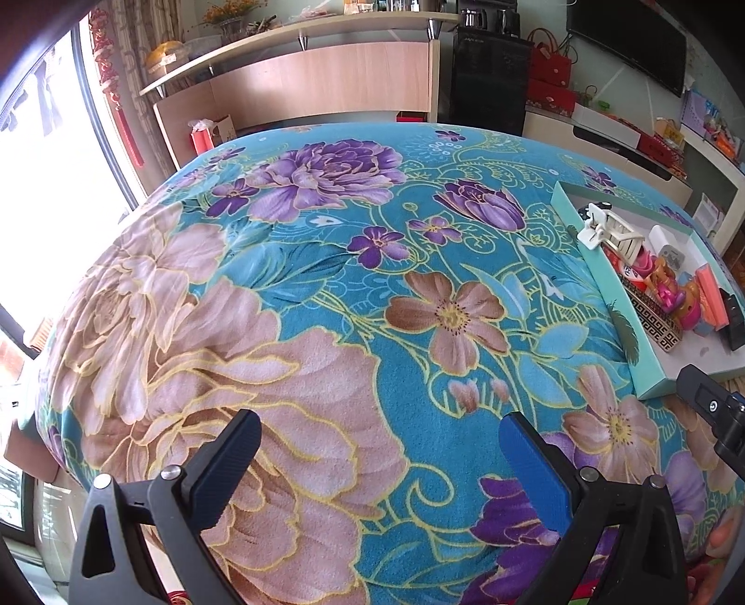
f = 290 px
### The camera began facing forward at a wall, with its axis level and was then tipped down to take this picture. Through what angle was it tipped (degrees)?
50 deg

